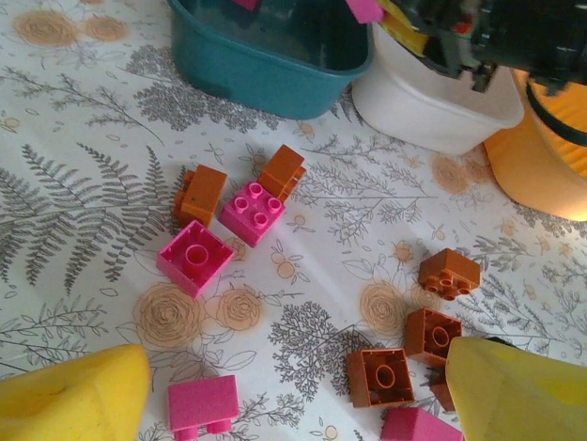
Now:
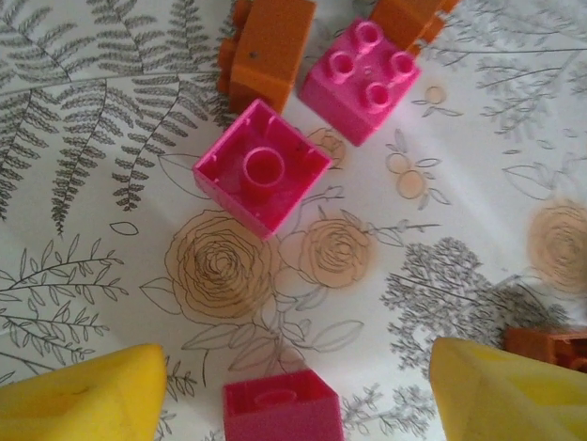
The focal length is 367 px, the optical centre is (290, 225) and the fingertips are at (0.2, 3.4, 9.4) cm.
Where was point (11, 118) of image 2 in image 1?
[46, 227]
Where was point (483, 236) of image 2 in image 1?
[331, 300]
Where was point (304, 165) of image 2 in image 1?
[219, 254]
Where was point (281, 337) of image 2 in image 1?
[204, 360]
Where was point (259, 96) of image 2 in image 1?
[196, 218]
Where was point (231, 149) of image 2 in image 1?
[179, 245]
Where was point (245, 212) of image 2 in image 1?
[185, 277]
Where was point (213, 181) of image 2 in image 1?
[168, 261]
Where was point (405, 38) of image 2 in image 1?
[276, 190]
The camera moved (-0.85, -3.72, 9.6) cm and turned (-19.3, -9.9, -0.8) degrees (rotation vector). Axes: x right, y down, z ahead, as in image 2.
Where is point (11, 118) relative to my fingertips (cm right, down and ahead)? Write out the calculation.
Same point in image 1: (46, 227)
Lens distortion: small
With the camera's turn undone = (46, 227) rotated by (19.3, 9.9, 0.8) degrees = (120, 101)
Shift in x = 120 - 11 = 109 px
Pixels from centre = 120 - 290 = -170 px
Depth = (focal length * move right - pixels from centre * move ahead) / shift = (367 * (-0.85) - (-170) * 9.6) / 109 = (-311.95 - (-1632)) / 109 = 1320.05 / 109 = 12.1 cm
Right of the camera = (x - centre x) * depth / focal length = (11 - 290) * 12.1 / 367 = -9.2 cm
Down from the camera = (y - centre y) * depth / focal length = (118 - 225) * 12.1 / 367 = -3.5 cm
Offset = (right, down, depth) - fingertips = (-9.2, -3.5, 12.1) - (0.2, 3.4, 9.4) = (-9.4, -6.9, 2.7) cm
Is that point where the fingertips would close? no
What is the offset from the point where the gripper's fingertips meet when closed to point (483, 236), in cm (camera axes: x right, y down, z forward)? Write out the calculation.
Same point in image 1: (331, 300)
Lens distortion: small
With the camera's turn undone = (331, 300) rotated by (19.3, 9.9, 0.8) degrees = (397, 176)
Shift in x = 397 - 483 = -86 px
Pixels from centre = 397 - 290 = 107 px
Depth = (focal length * move right - pixels from centre * move ahead) / shift = (367 * (-0.85) - 107 * 9.6) / (-86) = (-311.95 - 1027.2) / (-86) = -1339.15 / (-86) = 15.6 cm
Right of the camera = (x - centre x) * depth / focal length = (483 - 290) * 15.6 / 367 = 8.2 cm
Down from the camera = (y - centre y) * depth / focal length = (236 - 225) * 15.6 / 367 = 0.5 cm
Offset = (right, down, depth) - fingertips = (8.2, 0.5, 15.6) - (0.2, 3.4, 9.4) = (8.0, -2.9, 6.2) cm
Is that point where the fingertips would close? no
